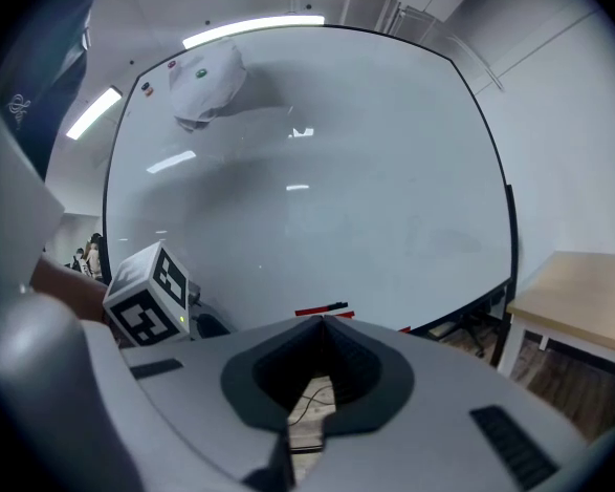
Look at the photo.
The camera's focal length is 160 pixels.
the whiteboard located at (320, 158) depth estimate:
25.7 cm
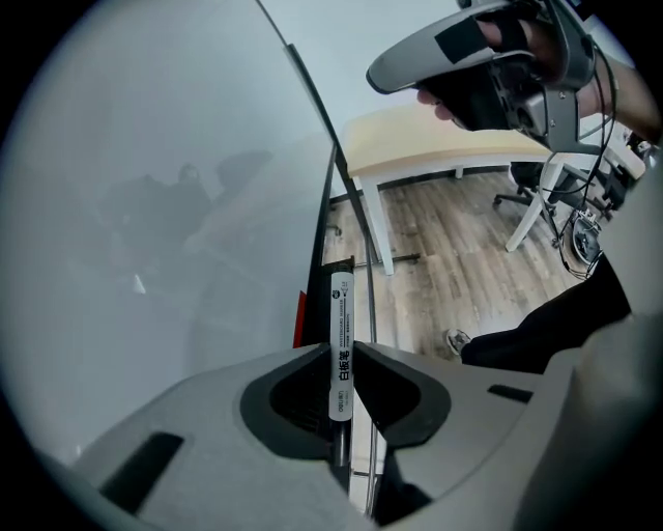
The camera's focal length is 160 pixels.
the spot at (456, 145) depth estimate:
33.9 cm
